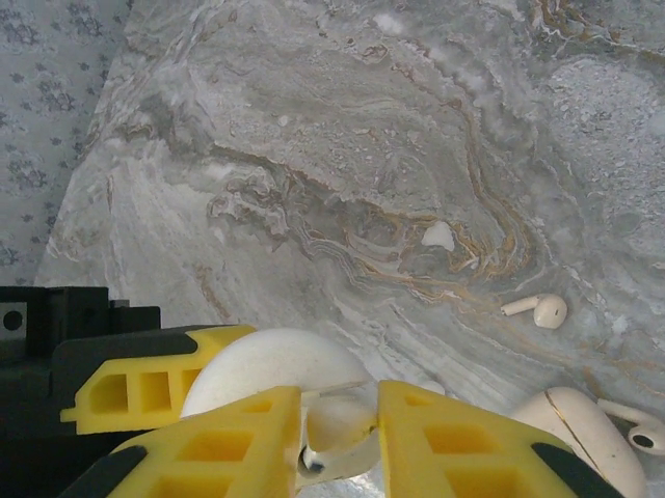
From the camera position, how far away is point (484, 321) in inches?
9.10

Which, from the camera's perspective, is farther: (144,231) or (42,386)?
(144,231)

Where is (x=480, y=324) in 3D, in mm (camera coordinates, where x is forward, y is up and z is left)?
(232, -43, -84)

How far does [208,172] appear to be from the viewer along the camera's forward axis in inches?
15.45

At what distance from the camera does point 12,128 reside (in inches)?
20.89

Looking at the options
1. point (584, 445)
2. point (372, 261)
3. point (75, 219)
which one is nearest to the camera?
point (584, 445)

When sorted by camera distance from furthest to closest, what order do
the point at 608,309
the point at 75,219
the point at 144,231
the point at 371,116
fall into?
1. the point at 75,219
2. the point at 144,231
3. the point at 371,116
4. the point at 608,309

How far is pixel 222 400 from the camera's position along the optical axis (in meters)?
0.091

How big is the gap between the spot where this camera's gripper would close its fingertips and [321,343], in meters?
0.014

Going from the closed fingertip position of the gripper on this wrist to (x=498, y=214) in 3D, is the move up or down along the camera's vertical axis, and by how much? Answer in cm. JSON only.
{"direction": "up", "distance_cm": 5.6}

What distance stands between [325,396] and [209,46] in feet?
1.486

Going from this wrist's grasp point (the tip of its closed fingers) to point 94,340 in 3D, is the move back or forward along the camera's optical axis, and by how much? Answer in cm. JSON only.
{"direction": "forward", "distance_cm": 1.8}

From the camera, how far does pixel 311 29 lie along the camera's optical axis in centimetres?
36.0

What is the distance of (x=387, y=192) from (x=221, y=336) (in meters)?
0.190

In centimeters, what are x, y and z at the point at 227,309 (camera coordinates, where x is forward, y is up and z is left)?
(34.0, -5.1, 8.9)

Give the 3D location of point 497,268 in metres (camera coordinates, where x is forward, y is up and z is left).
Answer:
(0.233, -0.011, -0.094)

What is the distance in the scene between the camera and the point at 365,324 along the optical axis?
27.0 centimetres

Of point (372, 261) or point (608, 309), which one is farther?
point (372, 261)

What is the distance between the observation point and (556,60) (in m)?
0.241

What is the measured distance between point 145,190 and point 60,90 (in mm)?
266

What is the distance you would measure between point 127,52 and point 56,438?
1.846ft

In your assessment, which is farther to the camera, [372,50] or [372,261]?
[372,50]

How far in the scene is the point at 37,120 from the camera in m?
0.551

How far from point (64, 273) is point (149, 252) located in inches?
6.66

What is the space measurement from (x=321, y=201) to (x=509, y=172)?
0.442 ft

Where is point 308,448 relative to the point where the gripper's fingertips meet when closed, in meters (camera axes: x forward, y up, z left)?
(0.000, -0.011, 0.007)

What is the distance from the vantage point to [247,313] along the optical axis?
32.7cm
